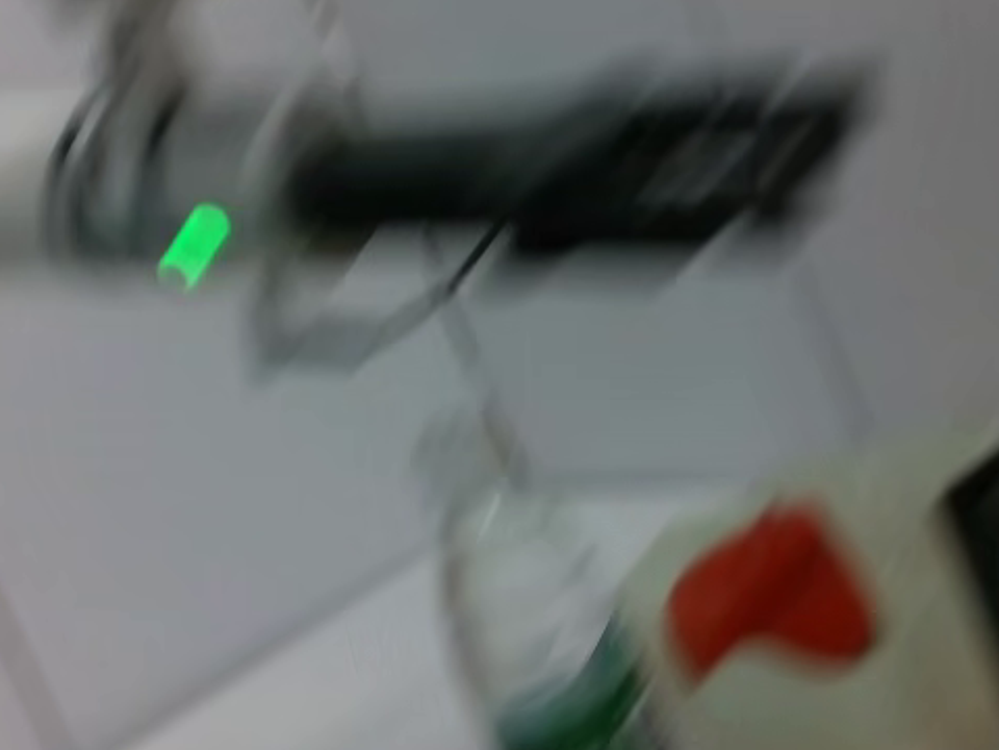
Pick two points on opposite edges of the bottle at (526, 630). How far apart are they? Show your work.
Real size: about 5.7 cm
Edges: (456, 660), (610, 596)
Size in the image = sqrt((610 - 456)^2 + (660 - 596)^2) = 167 px
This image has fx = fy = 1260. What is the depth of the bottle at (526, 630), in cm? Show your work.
Distance from the camera = focal length * real size / size in the image = 1260 * 5.7 / 167 = 43.0 cm
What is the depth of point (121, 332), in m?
0.95
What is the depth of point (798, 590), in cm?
53.0
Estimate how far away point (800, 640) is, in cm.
52.6
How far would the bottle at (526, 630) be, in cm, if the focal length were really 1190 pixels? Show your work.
Distance from the camera = focal length * real size / size in the image = 1190 * 5.7 / 167 = 40.6 cm
